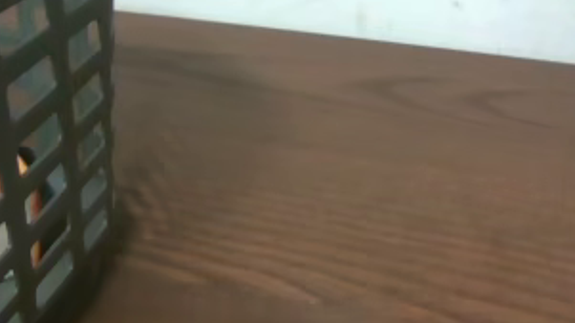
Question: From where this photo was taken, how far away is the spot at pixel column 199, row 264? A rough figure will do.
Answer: 35 cm

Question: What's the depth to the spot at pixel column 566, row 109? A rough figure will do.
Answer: 51 cm

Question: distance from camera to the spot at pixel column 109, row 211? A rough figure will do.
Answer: 31 cm

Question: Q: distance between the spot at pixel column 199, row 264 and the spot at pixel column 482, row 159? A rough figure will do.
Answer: 22 cm

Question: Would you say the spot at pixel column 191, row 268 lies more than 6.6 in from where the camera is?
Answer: Yep

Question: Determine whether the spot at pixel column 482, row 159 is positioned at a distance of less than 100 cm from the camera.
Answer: Yep

